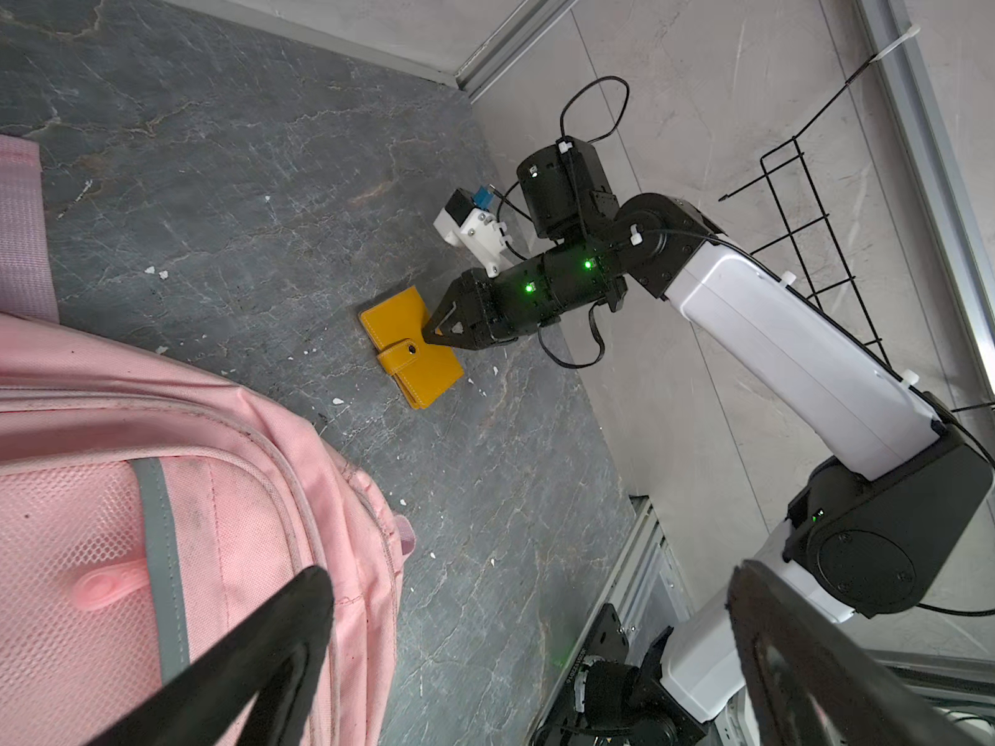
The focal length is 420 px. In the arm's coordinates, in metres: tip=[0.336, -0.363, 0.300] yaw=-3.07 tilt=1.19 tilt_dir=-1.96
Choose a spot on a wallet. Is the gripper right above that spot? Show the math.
Wallet: pixel (413, 348)
Where the gripper would land: (189, 606)
Offset right in the image ≈ 0.117 m
Offset up in the image ≈ 0.217 m
Image right, in the arm's axes = (cos(yaw), sin(yaw)) = (cos(-3.07), sin(-3.07)) = (-0.997, -0.072)
Image up, in the arm's axes = (-sin(yaw), cos(yaw)) = (0.072, -0.997)
Move = offset right × image right + offset up × image up = 0.117 × (-0.997, -0.072) + 0.217 × (0.072, -0.997) = (-0.101, -0.225) m
New position = tip + move = (0.336, -0.363) + (-0.101, -0.225) = (0.235, -0.588) m
Length of the move = √((-0.101)² + (-0.225)²) = 0.247 m
Lined up (within 0.02 m)? 0.247 ≥ 0.02, so no
